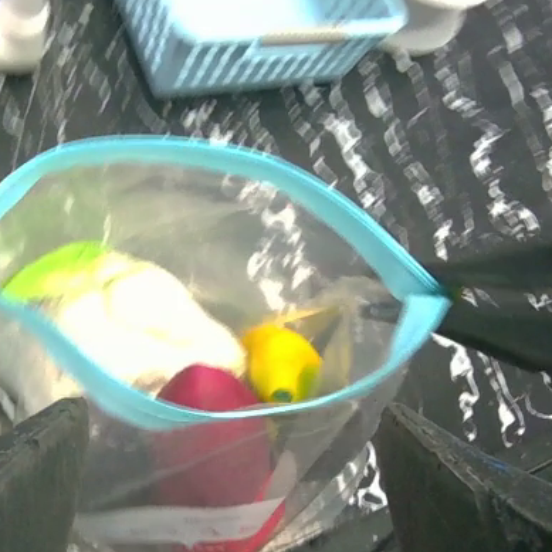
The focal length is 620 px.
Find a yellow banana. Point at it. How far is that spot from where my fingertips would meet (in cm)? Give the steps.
Where the fingertips would meet: at (230, 412), depth ~ 14.9 cm
Yellow banana: at (284, 363), depth ~ 25.9 cm
Ahead = object depth - fingertip depth = 25.9 - 14.9 = 11.0 cm
Right of the fingertips ~ 2.1 cm
Down from the fingertips ~ -0.7 cm
Total distance = sqrt(ahead**2 + right**2 + down**2) = sqrt(11.0**2 + 2.1**2 + (-0.7)**2) = 11.2 cm
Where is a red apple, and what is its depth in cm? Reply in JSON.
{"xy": [212, 446], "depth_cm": 21.8}
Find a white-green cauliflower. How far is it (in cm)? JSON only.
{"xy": [125, 321], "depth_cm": 26.8}
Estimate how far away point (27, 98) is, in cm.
45.2
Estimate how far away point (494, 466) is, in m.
0.101
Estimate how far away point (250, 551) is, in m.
0.285
